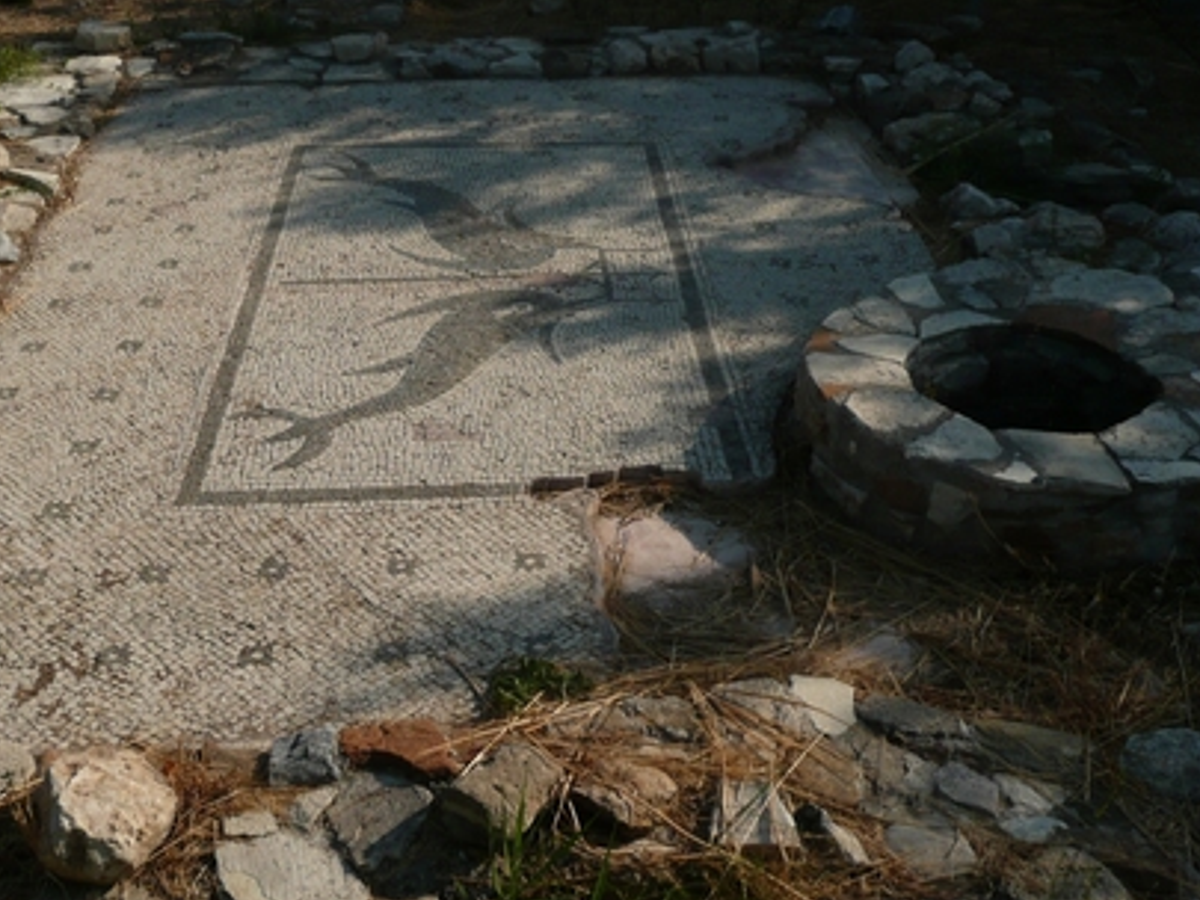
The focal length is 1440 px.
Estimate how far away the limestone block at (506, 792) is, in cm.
212.7
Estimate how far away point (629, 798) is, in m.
2.060
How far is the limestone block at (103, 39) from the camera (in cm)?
509.7
